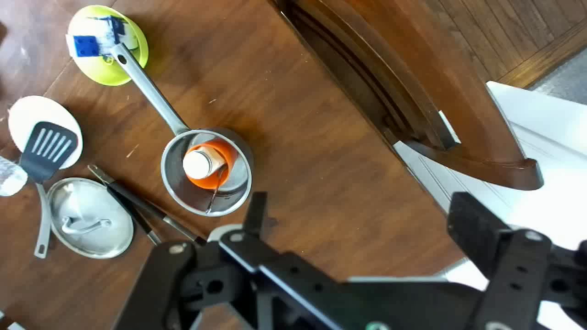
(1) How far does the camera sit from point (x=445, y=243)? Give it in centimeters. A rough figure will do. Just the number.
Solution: 65
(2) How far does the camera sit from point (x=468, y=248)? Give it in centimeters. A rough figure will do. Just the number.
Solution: 14
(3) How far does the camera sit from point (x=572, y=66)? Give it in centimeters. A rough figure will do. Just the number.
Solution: 127
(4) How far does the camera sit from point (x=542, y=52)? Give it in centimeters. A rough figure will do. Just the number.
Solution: 127
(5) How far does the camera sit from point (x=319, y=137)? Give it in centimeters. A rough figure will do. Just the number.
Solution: 60
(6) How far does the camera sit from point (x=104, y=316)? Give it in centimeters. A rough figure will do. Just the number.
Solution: 82
